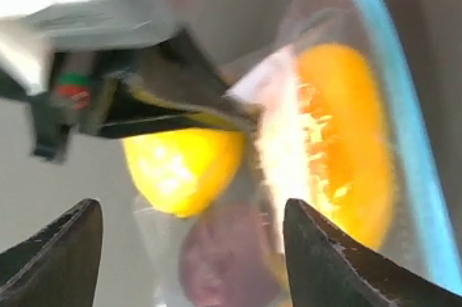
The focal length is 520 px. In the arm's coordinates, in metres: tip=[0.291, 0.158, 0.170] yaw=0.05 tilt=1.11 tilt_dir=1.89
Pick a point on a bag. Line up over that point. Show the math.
Bag: pixel (349, 150)
Going straight down, the gripper lands at: (329, 219)
Gap right in the image: about 0.023 m
Gap up in the image: about 0.031 m
Image right, in the arm's axes = (cos(yaw), sin(yaw)) = (cos(0.05), sin(0.05)) = (0.999, 0.050)
Image up, in the arm's axes = (-sin(yaw), cos(yaw)) = (-0.050, 0.999)
Move = gap right * image right + gap up * image up = 0.023 * (0.999, 0.050) + 0.031 * (-0.050, 0.999) = (0.021, 0.032) m
Target = tip + move = (0.291, 0.158) + (0.021, 0.032) = (0.312, 0.190) m
Length of the move = sqrt(0.021^2 + 0.032^2) = 0.038 m
Lined up before the move (within 0.02 m)? 0.038 >= 0.02, so no
